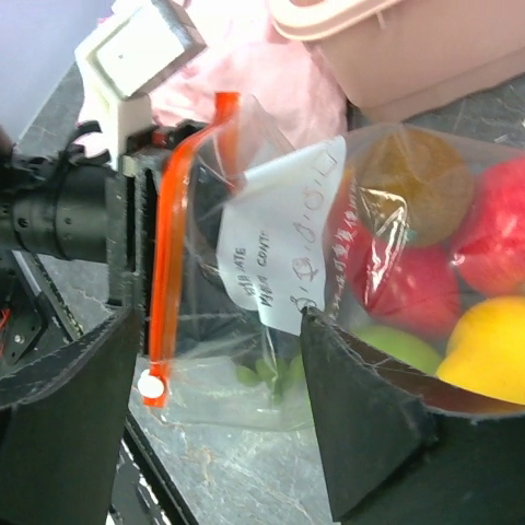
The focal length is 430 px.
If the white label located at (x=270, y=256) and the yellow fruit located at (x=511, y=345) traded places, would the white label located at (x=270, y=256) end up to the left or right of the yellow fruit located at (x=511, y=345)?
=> right
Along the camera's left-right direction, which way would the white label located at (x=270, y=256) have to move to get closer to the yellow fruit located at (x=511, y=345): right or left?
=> right
